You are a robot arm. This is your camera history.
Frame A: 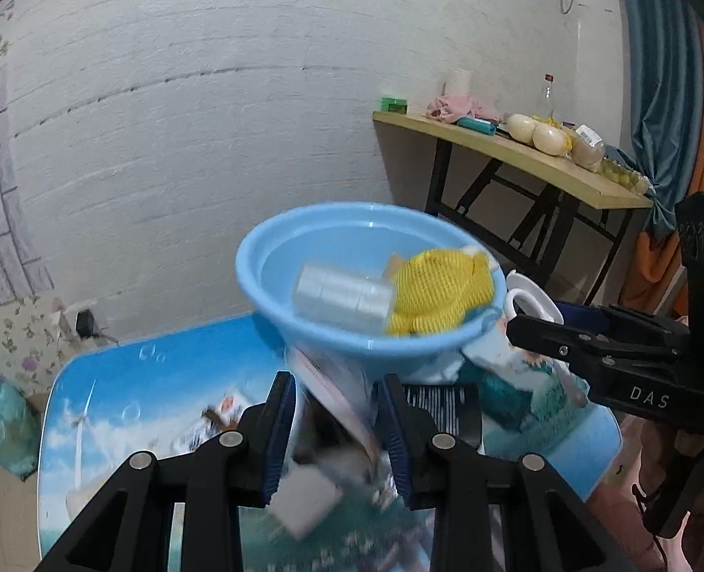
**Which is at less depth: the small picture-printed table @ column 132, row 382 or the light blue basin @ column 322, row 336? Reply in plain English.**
Comparing the small picture-printed table @ column 132, row 382 with the light blue basin @ column 322, row 336, the nearer to the camera is the light blue basin.

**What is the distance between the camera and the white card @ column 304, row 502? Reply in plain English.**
The z-distance from the camera to the white card @ column 304, row 502 is 15.9 cm.

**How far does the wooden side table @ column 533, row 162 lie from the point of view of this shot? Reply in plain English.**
Judging by eye, the wooden side table @ column 533, row 162 is 38.9 cm from the camera.

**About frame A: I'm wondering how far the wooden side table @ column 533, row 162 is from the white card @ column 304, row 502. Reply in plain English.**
Measured in 3D, the distance from the white card @ column 304, row 502 to the wooden side table @ column 533, row 162 is 51.0 cm.

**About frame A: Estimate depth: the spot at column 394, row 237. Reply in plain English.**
In camera coordinates, the spot at column 394, row 237 has a depth of 38.9 cm.

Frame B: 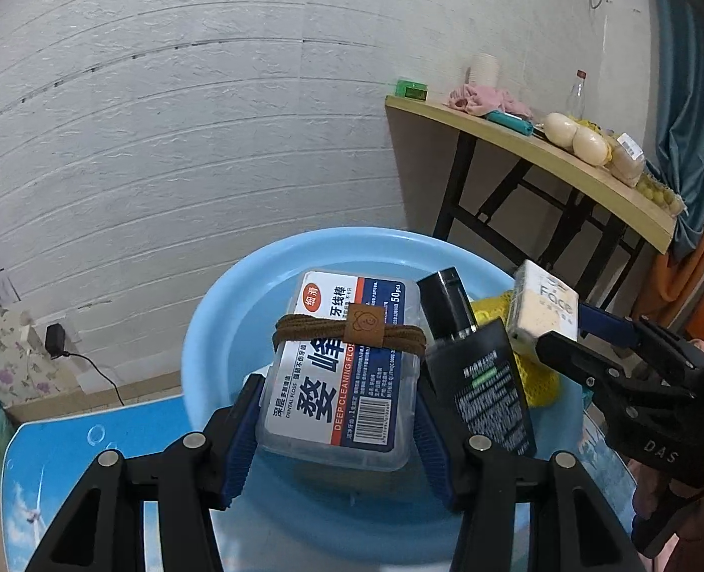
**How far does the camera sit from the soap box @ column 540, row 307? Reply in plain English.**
The picture puts the soap box @ column 540, row 307 at a depth of 15.8 cm.

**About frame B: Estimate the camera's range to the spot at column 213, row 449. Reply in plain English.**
In camera coordinates, the spot at column 213, row 449 has a depth of 6.7 cm.

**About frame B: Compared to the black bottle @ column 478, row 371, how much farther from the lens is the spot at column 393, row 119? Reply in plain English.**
The depth gap between the black bottle @ column 478, row 371 and the farther spot at column 393, row 119 is 49.1 cm.

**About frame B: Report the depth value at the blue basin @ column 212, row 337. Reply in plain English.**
The blue basin @ column 212, row 337 sits 16.6 cm from the camera.

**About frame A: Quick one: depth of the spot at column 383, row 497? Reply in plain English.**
The distance from the camera to the spot at column 383, row 497 is 16.4 cm.

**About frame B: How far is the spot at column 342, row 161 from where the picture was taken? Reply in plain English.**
The spot at column 342, row 161 sits 63.4 cm from the camera.

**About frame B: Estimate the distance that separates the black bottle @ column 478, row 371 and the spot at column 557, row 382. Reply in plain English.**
The distance from the black bottle @ column 478, row 371 to the spot at column 557, row 382 is 8.3 cm.

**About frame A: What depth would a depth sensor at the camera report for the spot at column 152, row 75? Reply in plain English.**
The spot at column 152, row 75 has a depth from the camera of 41.1 cm.

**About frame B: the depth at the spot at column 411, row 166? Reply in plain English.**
The distance from the camera to the spot at column 411, row 166 is 72.8 cm.

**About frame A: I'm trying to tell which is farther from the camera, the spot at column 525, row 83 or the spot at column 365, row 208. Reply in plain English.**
Checking the spot at column 525, row 83 against the spot at column 365, row 208, the farther from the camera turns out to be the spot at column 525, row 83.

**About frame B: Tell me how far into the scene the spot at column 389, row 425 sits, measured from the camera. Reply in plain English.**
Measured from the camera, the spot at column 389, row 425 is 9.1 cm away.

